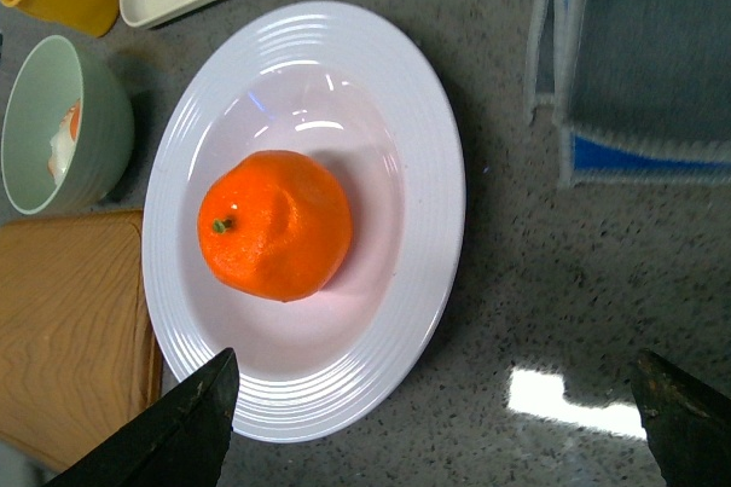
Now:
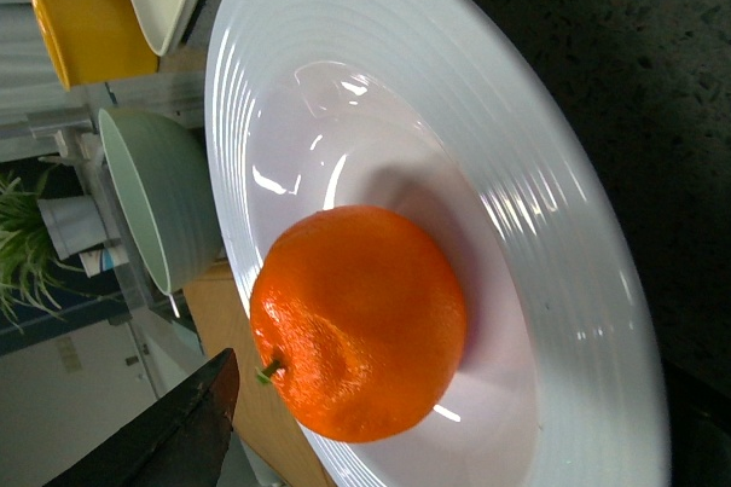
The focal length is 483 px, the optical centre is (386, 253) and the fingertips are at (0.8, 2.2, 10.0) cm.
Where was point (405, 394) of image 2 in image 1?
[310, 262]
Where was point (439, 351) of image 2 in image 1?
[337, 243]
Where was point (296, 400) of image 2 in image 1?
[231, 250]
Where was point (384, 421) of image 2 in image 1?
[288, 280]
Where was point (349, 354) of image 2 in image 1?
[293, 219]
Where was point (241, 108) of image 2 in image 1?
[241, 75]
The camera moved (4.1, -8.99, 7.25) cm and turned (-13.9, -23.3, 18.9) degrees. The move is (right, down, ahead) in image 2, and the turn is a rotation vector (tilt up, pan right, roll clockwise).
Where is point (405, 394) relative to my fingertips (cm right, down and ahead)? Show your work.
In image 1: (310, 262)
Lens distortion: small
With the camera's turn undone = (310, 262) rotated by (13.9, 23.3, -18.9) degrees = (495, 134)
Shift in y = 134 - 394 = -260 px
Pixels from centre = 134 - 253 = -119 px
Depth = (focal length * move down - pixels from centre * move ahead) / shift = (483 * (-8.99) - (-119) * 7.25) / (-260) = (-4342.17 - (-862.75)) / (-260) = -3479.42 / (-260) = 13.4 cm
Right of the camera = (x - centre x) * depth / focal length = (405 - 386) * 13.4 / 483 = 0.5 cm
Down from the camera = (y - centre y) * depth / focal length = (394 - 253) * 13.4 / 483 = 3.9 cm
From the fingertips = (right, down, depth) - fingertips = (0.5, 3.9, 13.4) - (0.8, 2.2, 10.0) = (-0.3, 1.7, 3.4) cm
Between the fingers? no
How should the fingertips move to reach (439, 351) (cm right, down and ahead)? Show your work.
In image 1: (337, 243)
Lens distortion: small
With the camera's turn undone = (337, 243) rotated by (13.9, 23.3, -18.9) degrees = (516, 104)
Shift in y = 104 - 351 = -247 px
Pixels from centre = 104 - 253 = -149 px
Depth = (focal length * move down - pixels from centre * move ahead) / shift = (483 * (-8.99) - (-149) * 7.25) / (-247) = (-4342.17 - (-1080.25)) / (-247) = -3261.92 / (-247) = 13.2 cm
Right of the camera = (x - centre x) * depth / focal length = (439 - 386) * 13.2 / 483 = 1.4 cm
Down from the camera = (y - centre y) * depth / focal length = (351 - 253) * 13.2 / 483 = 2.7 cm
From the fingertips = (right, down, depth) - fingertips = (1.4, 2.7, 13.2) - (0.8, 2.2, 10.0) = (0.6, 0.5, 3.2) cm
Between the fingers? no
